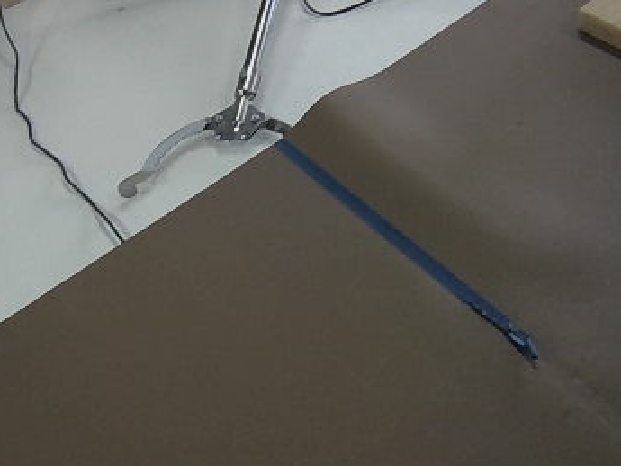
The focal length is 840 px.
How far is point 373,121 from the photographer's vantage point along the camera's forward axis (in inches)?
23.30

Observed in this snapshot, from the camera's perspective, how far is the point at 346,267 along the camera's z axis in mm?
514

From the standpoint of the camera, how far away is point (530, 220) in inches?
19.96

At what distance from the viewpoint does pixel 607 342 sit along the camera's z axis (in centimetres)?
44.3

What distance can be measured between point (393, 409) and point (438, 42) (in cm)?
30.4

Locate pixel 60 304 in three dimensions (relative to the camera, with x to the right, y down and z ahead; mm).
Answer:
(-166, 48, 546)

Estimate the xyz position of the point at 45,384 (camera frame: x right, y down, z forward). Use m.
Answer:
(-0.163, 0.093, 0.505)

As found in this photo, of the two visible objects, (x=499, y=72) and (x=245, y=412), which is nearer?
(x=245, y=412)

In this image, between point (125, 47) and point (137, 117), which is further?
point (125, 47)

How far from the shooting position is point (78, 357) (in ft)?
1.687

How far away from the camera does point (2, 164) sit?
840 millimetres

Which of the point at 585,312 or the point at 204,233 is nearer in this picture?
the point at 585,312

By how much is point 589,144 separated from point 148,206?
388 millimetres

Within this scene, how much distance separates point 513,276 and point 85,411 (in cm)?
26.1

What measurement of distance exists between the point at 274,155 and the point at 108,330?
0.558 feet

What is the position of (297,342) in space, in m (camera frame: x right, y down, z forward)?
(-0.007, 0.064, 0.485)

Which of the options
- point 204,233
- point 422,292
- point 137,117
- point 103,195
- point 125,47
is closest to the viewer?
point 422,292

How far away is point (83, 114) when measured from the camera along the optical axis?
0.864 meters

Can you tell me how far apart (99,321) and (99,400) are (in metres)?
0.059

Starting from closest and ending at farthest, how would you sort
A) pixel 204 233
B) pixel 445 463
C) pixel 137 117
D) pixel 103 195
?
pixel 445 463, pixel 204 233, pixel 103 195, pixel 137 117

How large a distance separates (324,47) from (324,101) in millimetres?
245

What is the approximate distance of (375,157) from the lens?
22.38 inches

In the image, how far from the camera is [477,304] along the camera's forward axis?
0.476 m
